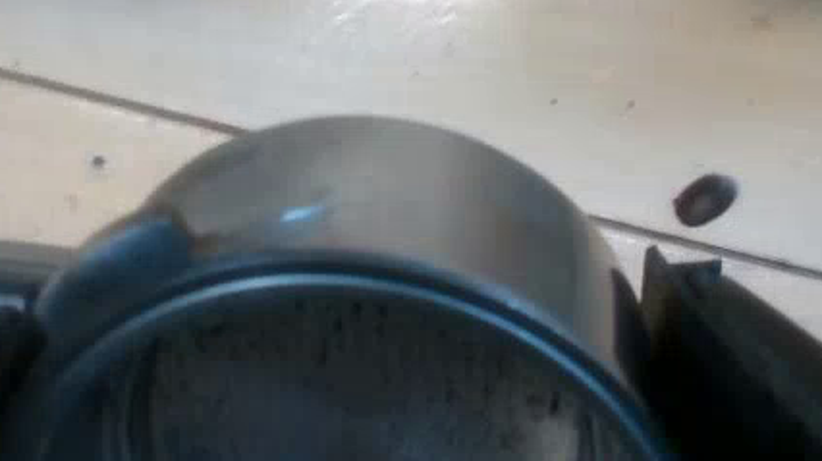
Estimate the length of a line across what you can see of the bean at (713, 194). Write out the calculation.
True span: about 1.3 cm
Opposite edges: (676, 213), (735, 184)
Span in the image = sqrt((735 - 676)^2 + (213 - 184)^2) = 66 px
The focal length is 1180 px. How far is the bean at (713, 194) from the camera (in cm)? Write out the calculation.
Depth = focal length * true span / span in the image = 1180 * 1.3 / 66 = 23.2 cm
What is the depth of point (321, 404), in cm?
11.6
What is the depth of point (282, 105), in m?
0.261
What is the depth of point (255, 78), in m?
0.261
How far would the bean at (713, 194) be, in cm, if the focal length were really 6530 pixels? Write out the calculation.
Depth = focal length * true span / span in the image = 6530 * 1.3 / 66 = 128.6 cm
